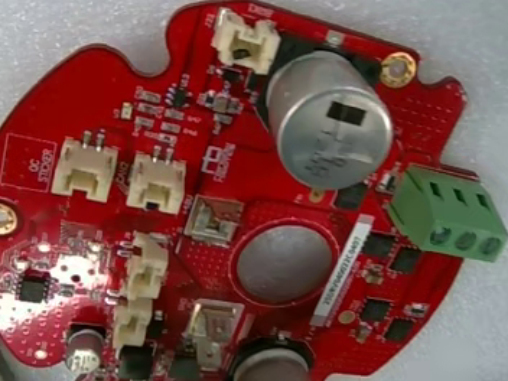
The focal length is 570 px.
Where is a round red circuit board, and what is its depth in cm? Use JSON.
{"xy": [97, 108], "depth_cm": 8.6}
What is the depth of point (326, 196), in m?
0.101
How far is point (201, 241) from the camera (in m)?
0.100
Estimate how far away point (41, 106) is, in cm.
8.4
